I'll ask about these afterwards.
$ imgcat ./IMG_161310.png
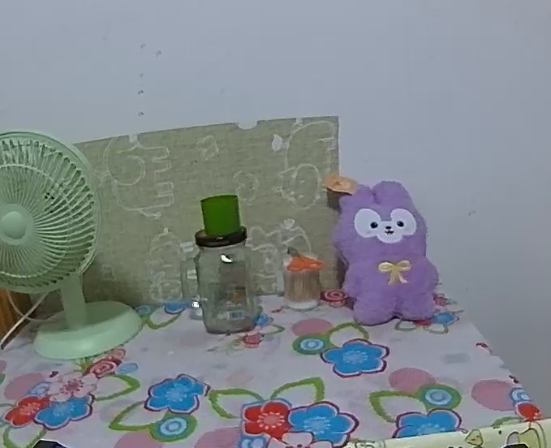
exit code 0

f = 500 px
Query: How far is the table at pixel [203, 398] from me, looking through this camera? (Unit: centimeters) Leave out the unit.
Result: 52.8
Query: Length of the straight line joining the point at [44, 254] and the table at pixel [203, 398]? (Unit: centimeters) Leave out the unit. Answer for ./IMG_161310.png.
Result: 26.9
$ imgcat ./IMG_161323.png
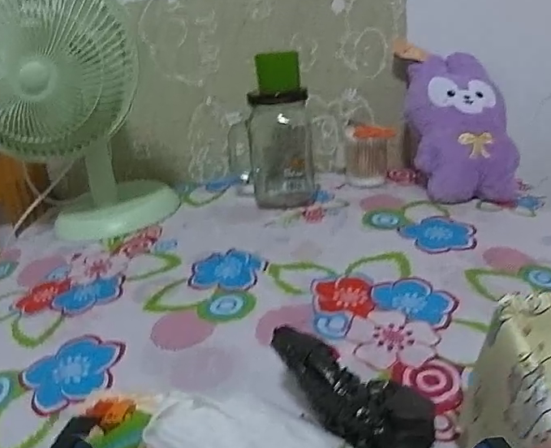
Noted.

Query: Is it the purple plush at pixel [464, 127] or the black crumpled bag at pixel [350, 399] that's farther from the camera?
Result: purple plush
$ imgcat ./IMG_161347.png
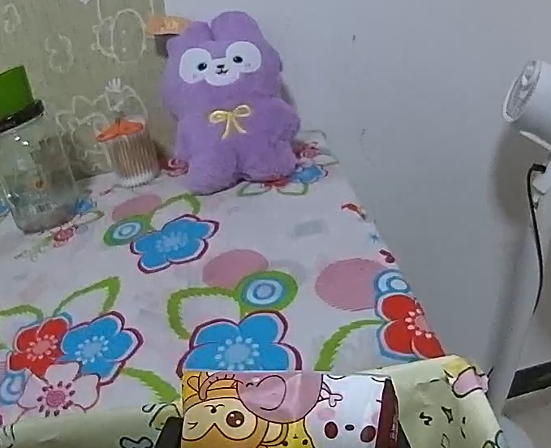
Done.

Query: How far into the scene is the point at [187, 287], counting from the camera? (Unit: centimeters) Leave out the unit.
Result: 38.9
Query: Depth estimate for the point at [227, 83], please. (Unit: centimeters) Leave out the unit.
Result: 52.2
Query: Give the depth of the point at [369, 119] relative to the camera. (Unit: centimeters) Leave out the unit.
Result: 68.0
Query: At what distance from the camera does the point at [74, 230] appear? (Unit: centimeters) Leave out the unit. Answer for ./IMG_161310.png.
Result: 58.8
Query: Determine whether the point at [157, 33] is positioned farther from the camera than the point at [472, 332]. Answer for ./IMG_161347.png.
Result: Nope
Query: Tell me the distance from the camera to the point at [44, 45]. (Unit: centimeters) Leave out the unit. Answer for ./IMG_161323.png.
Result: 45.3
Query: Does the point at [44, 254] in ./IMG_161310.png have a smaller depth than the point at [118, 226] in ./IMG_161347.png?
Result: Nope
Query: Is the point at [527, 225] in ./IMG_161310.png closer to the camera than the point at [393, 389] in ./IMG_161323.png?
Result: Nope
